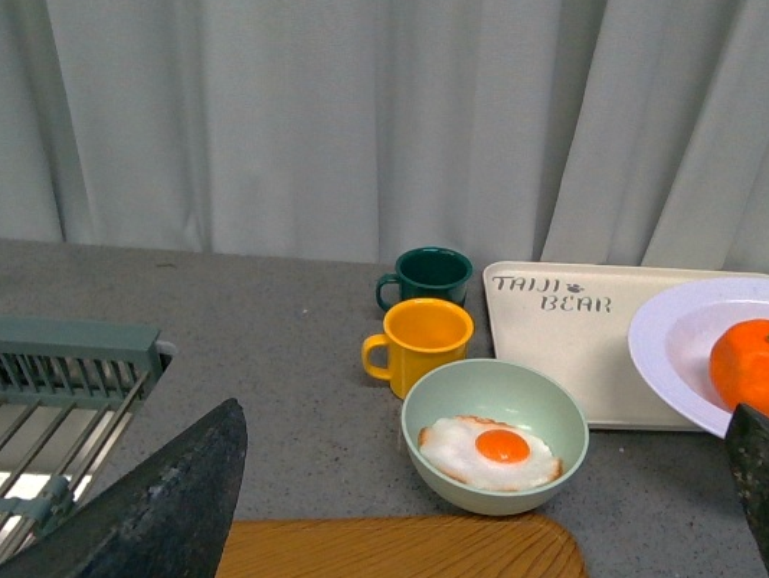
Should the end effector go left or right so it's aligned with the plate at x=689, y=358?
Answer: right
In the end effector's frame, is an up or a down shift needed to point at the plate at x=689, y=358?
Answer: down
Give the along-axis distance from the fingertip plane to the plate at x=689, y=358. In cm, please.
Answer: 32.4
